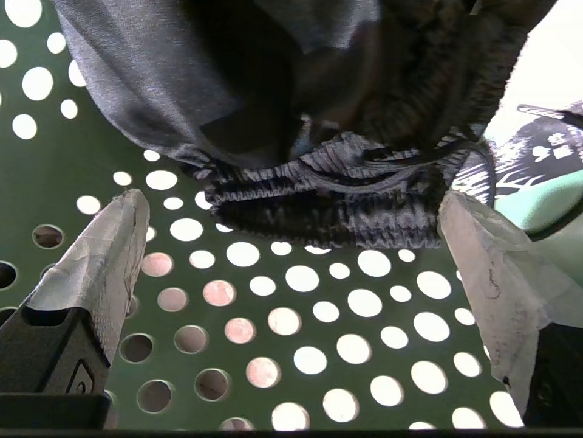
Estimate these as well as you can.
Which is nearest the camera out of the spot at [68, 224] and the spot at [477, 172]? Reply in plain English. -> The spot at [68, 224], it seems.
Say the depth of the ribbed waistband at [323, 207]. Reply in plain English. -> It's roughly 9.3 in from the lens.
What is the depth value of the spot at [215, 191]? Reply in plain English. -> 9.0 in, roughly.
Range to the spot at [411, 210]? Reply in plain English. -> I'd estimate 8.3 in.
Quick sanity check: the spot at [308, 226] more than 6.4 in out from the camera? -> Yes
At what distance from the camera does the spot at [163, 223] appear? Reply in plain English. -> Its depth is about 8.6 in.
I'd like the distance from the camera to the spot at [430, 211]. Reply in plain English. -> I'd say 8.4 in.
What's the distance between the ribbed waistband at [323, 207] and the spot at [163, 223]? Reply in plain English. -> 3.7 in or so.
